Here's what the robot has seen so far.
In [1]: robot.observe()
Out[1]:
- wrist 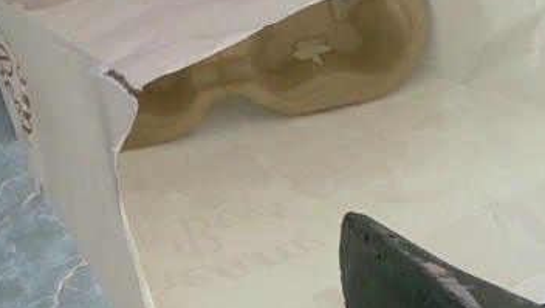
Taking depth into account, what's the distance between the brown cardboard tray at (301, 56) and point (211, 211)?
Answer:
~12.0 cm.
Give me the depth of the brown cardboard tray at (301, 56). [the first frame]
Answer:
~37.2 cm.
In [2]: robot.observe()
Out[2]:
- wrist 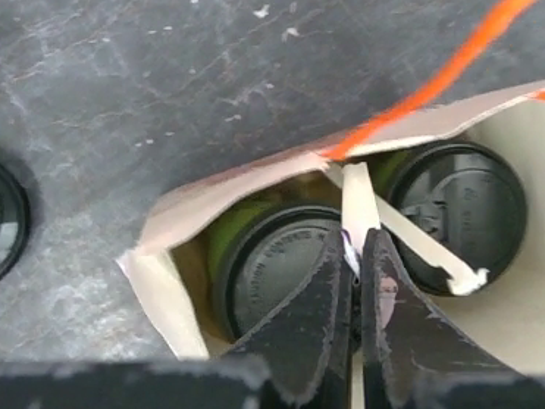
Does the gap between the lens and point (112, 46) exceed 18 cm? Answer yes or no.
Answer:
Yes.
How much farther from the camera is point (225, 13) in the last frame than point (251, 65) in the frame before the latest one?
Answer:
8.4 cm.
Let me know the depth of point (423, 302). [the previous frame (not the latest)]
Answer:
~10.5 cm.
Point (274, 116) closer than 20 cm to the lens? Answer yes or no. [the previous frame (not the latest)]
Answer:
No.
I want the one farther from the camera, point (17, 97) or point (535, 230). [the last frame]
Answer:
Point (17, 97).
